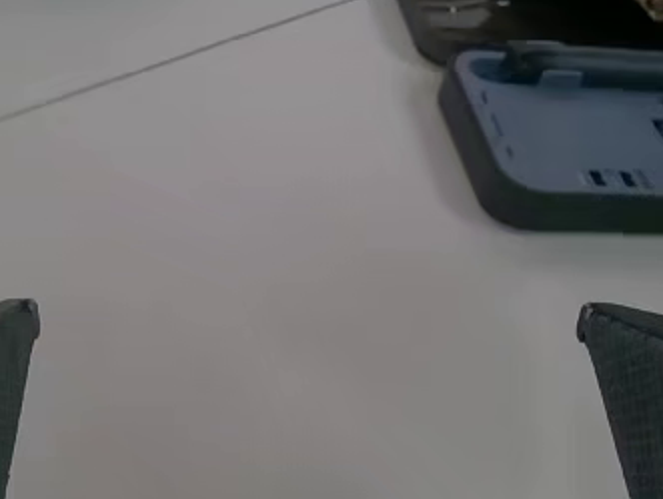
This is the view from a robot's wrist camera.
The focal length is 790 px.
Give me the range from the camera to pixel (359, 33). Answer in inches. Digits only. 12.7
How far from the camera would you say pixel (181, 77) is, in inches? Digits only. 11.0
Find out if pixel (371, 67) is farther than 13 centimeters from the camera Yep.
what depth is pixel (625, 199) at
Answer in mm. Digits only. 255
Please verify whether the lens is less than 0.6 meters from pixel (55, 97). Yep.
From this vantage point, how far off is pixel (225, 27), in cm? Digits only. 30.9
